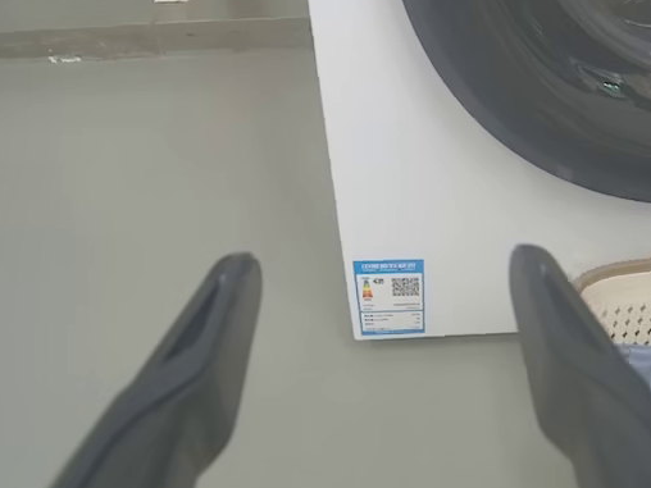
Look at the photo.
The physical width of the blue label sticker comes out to 5.9 cm.
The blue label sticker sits 56.6 cm from the camera.
